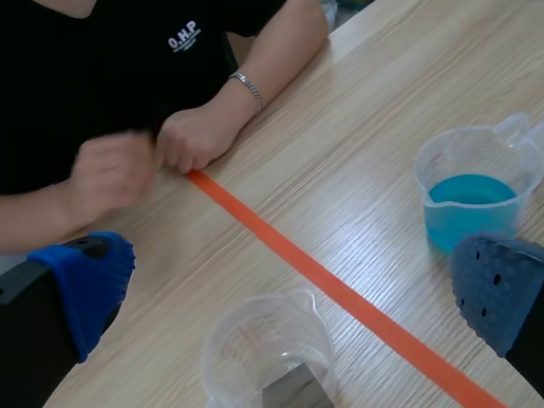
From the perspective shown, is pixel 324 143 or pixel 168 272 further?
pixel 324 143

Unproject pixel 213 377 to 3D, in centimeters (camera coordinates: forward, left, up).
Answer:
(28.0, 4.0, -12.1)

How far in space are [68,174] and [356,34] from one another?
0.496 metres

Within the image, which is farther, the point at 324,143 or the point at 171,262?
the point at 324,143

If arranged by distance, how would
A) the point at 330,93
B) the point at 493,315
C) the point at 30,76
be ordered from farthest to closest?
the point at 330,93 → the point at 30,76 → the point at 493,315

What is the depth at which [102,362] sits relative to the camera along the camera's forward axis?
0.406m

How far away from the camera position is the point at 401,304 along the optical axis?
36.3 cm

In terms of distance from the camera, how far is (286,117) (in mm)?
589

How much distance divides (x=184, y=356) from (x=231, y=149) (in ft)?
0.958

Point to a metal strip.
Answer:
(294, 403)

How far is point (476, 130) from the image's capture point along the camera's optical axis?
1.183 feet

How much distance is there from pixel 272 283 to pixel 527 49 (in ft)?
1.451

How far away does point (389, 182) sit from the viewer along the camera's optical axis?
46.0 centimetres

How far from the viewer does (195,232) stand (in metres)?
0.492

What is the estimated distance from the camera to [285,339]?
1.136 feet

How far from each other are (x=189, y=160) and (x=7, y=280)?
475 mm

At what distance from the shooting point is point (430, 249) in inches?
15.40

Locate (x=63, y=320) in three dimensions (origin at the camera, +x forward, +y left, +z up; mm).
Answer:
(86, 45, -25)
